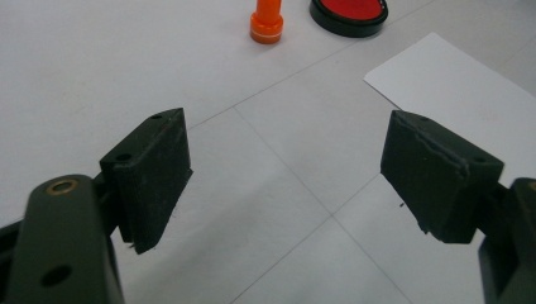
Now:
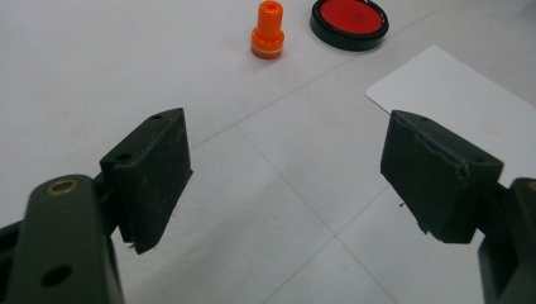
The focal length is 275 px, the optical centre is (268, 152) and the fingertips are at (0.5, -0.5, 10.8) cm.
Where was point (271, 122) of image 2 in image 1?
[269, 105]
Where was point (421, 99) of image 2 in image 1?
[420, 85]
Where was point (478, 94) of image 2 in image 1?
[476, 81]
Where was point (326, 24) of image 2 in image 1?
[326, 10]
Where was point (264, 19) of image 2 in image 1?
[263, 3]
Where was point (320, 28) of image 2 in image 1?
[319, 14]
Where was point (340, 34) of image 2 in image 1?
[340, 20]
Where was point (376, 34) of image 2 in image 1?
[375, 21]
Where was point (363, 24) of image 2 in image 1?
[362, 10]
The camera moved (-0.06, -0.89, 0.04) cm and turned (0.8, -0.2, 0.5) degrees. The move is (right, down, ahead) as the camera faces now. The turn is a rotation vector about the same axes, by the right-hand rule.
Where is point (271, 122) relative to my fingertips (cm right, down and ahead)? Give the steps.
Same point in image 1: (269, 105)
Lens distortion: small
Corrected for the turn = (269, 105) rotated by (-0.8, 0.2, -0.5) degrees = (270, 109)
Shift in y = 109 - 122 = -13 px
Pixels from centre = 109 - 152 = -43 px
Depth = (focal length × move down - pixels from centre × move ahead) / shift = (275 × (-0.89) - (-43) × 0.04) / (-13) = (-244.75 - (-1.72)) / (-13) = -243.03 / (-13) = 18.7 cm
Right of the camera = (x - centre x) × depth / focal length = (271 - 268) × 18.7 / 275 = 0.2 cm
Down from the camera = (y - centre y) × depth / focal length = (122 - 152) × 18.7 / 275 = -2.0 cm
From the fingertips = (right, down, depth) - fingertips = (0.2, -2.0, 18.7) - (0.5, -0.5, 10.8) = (-0.3, -1.5, 7.9) cm
If I closed now, would that point be between the fingertips? no
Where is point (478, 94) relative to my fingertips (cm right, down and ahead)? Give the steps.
Same point in image 1: (476, 81)
Lens distortion: small
Corrected for the turn = (476, 81) rotated by (-0.8, 0.2, -0.5) degrees = (476, 83)
Shift in y = 83 - 94 = -11 px
Pixels from centre = 83 - 152 = -69 px
Depth = (focal length × move down - pixels from centre × move ahead) / shift = (275 × (-0.89) - (-69) × 0.04) / (-11) = (-244.75 - (-2.76)) / (-11) = -241.99 / (-11) = 22.0 cm
Right of the camera ≈ 17.0 cm
Down from the camera ≈ -4.7 cm
From the fingertips = (right, down, depth) - fingertips = (17.0, -4.7, 22.0) - (0.5, -0.5, 10.8) = (16.5, -4.2, 11.2) cm
If I closed now, would that point be between the fingertips? no
